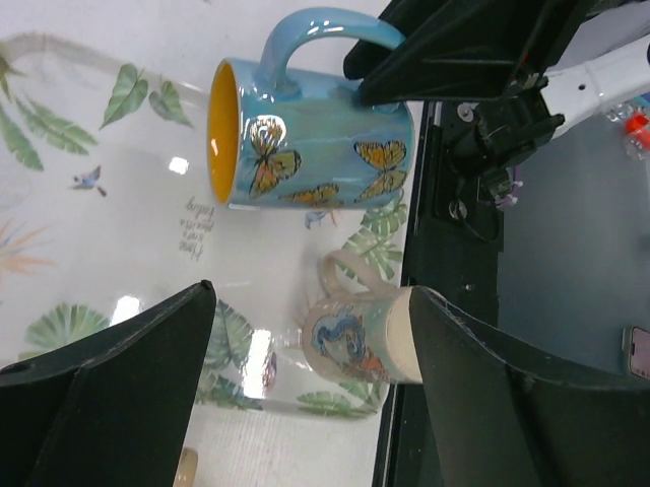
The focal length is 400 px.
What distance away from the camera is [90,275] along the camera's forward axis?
13.85 inches

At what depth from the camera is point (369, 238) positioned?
0.482m

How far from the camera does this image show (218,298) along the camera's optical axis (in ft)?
1.281

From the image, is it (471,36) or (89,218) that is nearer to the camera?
(471,36)

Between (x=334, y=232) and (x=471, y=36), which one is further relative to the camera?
(x=334, y=232)

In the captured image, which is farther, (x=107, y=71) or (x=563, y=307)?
(x=563, y=307)

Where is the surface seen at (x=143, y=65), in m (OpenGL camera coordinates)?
(-0.192, 0.195, -0.423)

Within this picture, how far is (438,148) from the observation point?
1.829 feet

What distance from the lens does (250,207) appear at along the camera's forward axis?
0.773 feet

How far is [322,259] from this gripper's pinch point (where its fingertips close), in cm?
29.8

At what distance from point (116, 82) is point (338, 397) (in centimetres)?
39.8

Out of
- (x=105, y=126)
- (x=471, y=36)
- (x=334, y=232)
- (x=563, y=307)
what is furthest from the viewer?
(x=563, y=307)

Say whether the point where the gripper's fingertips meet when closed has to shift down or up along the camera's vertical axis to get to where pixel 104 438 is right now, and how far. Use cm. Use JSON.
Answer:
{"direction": "down", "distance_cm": 2.0}

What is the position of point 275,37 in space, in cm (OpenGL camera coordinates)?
(-2.2, 10.1, -19.0)

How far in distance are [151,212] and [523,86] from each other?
32.7cm

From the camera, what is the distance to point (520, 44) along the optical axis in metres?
0.194

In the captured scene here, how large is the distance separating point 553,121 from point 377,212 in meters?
0.214

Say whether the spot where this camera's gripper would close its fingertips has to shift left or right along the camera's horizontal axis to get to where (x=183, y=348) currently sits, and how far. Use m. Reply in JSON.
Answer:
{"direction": "left", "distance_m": 0.037}

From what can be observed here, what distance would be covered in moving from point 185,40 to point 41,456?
485 mm

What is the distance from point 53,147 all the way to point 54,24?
0.136 meters

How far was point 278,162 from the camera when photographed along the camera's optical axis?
0.213 metres

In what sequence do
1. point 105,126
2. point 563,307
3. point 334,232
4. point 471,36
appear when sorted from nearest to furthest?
point 471,36 < point 105,126 < point 334,232 < point 563,307

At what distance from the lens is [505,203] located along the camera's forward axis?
59.6cm

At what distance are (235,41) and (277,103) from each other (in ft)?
1.104

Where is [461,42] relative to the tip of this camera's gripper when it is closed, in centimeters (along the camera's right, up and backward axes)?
(7.4, 11.9, -4.7)

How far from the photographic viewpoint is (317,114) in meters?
0.211

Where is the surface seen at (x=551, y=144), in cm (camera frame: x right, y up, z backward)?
(39.5, 17.8, -68.2)
